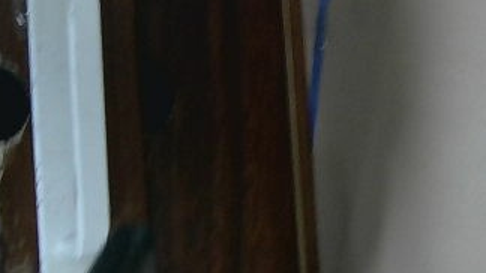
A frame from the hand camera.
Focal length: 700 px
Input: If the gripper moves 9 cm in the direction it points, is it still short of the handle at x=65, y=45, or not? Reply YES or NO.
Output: YES
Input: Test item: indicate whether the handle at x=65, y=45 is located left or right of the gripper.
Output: left
